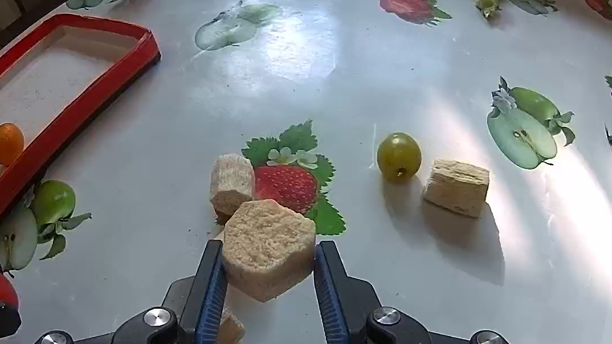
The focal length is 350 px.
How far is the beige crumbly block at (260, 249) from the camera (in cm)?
10.9
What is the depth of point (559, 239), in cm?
15.2
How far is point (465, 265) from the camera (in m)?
0.157
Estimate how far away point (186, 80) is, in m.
0.275
